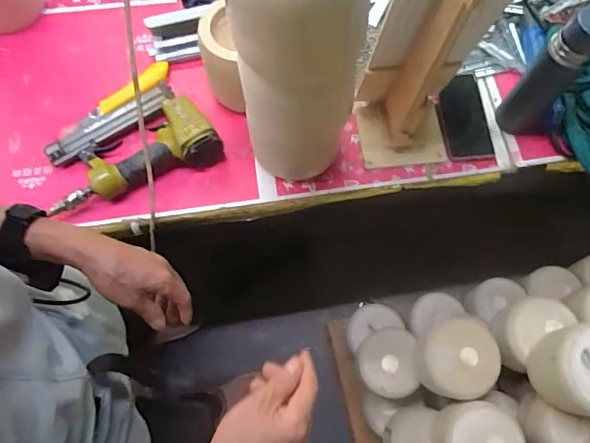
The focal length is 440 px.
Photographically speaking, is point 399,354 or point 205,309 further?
point 205,309

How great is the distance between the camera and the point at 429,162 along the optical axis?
2.341ft

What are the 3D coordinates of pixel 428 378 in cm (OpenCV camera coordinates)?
(25.3, 29.8, 81.9)

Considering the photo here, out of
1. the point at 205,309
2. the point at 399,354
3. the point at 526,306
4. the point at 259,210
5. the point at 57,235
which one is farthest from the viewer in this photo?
the point at 205,309

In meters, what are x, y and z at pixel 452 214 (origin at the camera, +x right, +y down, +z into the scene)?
(0.490, -0.020, 1.344)

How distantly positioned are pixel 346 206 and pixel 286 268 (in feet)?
0.855

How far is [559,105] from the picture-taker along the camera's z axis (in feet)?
2.259

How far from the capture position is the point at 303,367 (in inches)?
16.35

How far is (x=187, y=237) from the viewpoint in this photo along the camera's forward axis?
52.01 inches

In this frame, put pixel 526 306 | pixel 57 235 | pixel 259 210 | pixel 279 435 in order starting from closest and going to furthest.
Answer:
pixel 279 435 < pixel 57 235 < pixel 259 210 < pixel 526 306

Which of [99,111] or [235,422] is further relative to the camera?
[99,111]

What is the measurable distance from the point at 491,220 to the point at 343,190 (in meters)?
0.868

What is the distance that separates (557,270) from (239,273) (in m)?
0.878

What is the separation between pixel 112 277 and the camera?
477mm

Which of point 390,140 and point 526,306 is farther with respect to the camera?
point 526,306

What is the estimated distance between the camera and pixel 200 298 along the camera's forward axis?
130.1cm

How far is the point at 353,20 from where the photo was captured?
14.76 inches

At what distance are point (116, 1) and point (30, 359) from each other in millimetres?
712

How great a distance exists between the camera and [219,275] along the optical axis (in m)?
1.321

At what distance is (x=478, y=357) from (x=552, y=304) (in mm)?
179

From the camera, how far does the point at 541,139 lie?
72.8 centimetres

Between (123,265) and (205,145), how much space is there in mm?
251

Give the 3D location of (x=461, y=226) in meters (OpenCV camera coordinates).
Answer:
(0.520, 0.016, 1.348)
